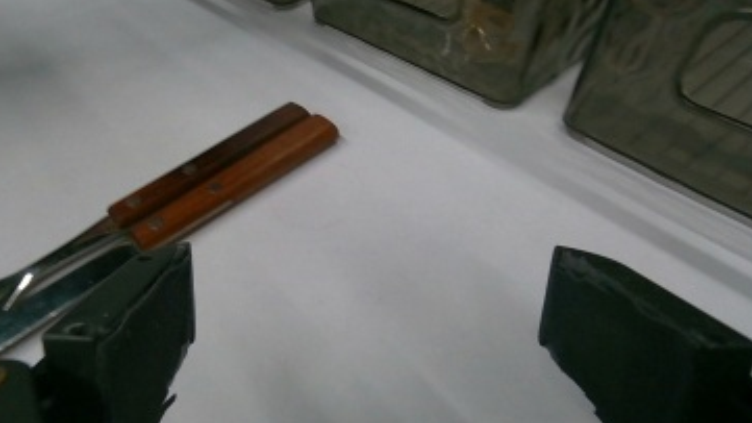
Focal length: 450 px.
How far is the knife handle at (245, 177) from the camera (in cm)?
18.8
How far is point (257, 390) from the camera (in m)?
0.14
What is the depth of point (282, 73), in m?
0.25
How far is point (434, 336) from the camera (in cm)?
14.3
